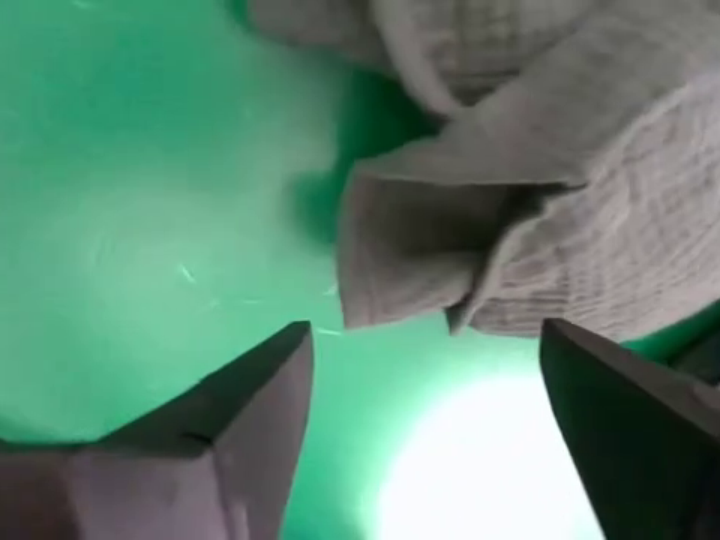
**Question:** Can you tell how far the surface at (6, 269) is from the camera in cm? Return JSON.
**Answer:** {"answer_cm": 12.8}

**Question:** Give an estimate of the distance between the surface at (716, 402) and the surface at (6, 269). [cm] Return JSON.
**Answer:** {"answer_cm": 15.5}

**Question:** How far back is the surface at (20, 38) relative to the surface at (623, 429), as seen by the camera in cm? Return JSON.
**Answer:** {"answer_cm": 3.1}

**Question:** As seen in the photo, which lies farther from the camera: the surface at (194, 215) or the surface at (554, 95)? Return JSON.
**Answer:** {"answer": "surface at (194, 215)"}

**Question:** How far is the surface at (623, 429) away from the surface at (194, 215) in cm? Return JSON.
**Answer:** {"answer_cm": 11.4}

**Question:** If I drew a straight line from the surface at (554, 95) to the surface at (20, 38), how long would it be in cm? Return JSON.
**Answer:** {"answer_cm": 11.7}

